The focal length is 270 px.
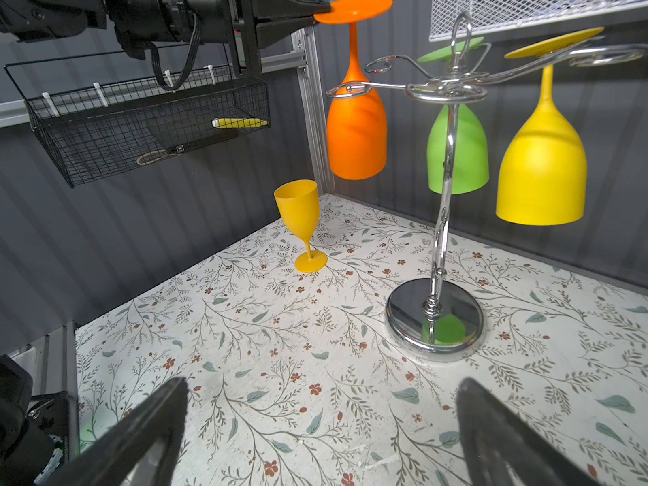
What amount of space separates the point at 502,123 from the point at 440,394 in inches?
17.42

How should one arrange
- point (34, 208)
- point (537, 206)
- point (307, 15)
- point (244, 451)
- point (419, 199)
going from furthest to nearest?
point (419, 199) > point (34, 208) > point (244, 451) > point (537, 206) > point (307, 15)

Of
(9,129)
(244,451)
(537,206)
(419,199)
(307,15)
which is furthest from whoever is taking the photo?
(419,199)

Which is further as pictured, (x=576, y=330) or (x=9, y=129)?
(x=9, y=129)

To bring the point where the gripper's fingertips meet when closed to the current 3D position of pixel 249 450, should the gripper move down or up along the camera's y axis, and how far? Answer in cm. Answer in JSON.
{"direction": "down", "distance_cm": 18.5}

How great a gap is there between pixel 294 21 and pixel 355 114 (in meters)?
0.11

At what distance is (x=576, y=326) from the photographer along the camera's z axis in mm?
392

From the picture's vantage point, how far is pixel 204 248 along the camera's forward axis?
2.397 ft

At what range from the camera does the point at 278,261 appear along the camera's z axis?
2.075 ft

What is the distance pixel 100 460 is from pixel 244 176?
737 millimetres

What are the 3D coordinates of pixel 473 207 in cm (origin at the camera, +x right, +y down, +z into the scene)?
(32.8, -7.5, 59.9)

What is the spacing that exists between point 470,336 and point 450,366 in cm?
4.9

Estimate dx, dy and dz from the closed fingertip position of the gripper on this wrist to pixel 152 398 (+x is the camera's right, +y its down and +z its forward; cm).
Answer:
(-4.7, -0.6, -1.7)

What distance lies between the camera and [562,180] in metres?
0.28

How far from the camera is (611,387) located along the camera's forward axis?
12.81 inches

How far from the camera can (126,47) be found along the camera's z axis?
262mm

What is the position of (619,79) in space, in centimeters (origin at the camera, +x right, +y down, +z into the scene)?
(39.9, -20.7, 36.7)

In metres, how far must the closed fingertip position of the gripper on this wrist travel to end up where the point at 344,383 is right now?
0.32

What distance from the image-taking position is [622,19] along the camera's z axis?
27.0 cm

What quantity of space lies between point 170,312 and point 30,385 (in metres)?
0.23

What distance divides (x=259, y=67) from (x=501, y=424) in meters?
0.32

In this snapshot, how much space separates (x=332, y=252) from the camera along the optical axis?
630 mm

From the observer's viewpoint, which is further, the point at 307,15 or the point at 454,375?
the point at 454,375

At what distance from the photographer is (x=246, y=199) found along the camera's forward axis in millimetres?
769

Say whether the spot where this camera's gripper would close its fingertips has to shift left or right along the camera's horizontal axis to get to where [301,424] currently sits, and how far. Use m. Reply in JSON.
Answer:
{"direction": "left", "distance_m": 0.027}

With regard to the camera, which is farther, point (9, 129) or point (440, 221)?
point (9, 129)

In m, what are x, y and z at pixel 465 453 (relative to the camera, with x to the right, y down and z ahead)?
(0.048, 0.067, 0.095)
